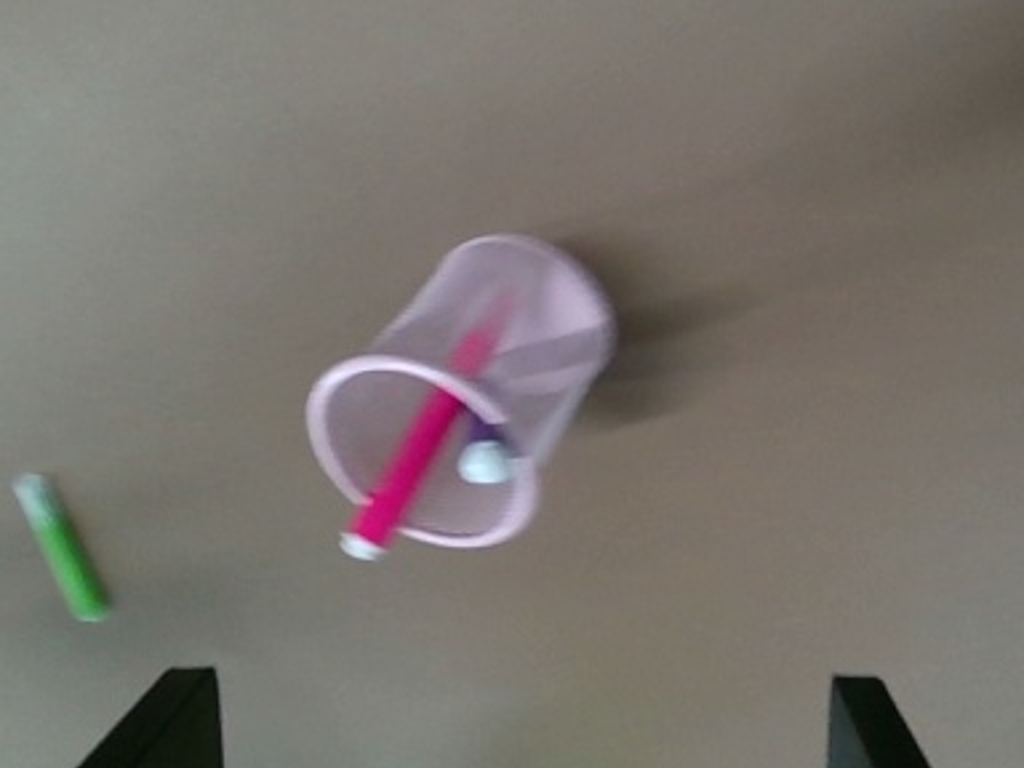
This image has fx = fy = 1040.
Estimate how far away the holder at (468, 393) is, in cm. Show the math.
Actual size ≈ 8.1 cm
Opposite edges: (387, 327), (540, 490)
Size in pixels = √((540 - 387)² + (490 - 327)²) = 224 px
Distance = focal length × actual size / size in pixels = 1040 × 8.1 / 224 = 37.6 cm
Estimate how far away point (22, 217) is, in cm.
53.1
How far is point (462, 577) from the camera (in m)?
0.574
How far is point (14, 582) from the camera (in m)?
0.756
